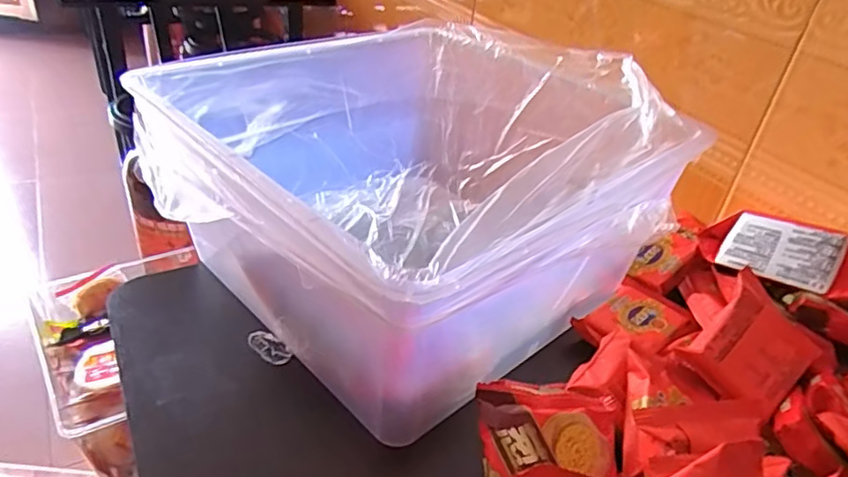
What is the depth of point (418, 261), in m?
0.37
